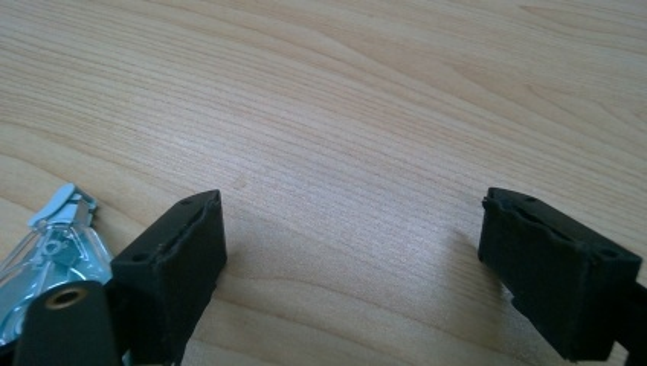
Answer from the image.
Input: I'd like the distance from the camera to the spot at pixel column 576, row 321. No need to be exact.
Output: About 6 cm.
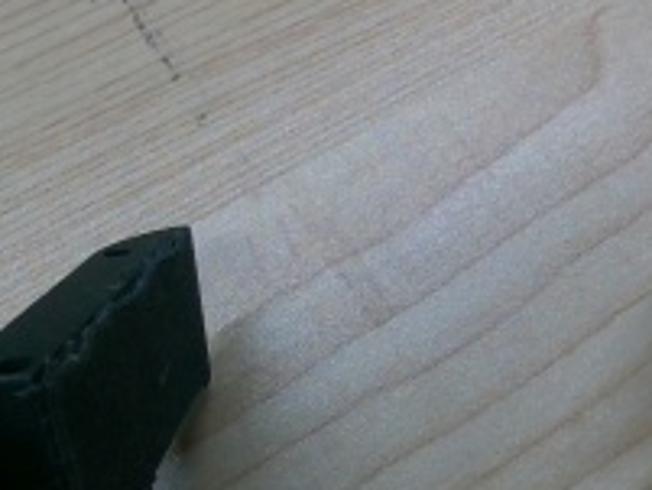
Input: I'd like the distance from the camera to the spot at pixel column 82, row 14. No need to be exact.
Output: About 14 cm.
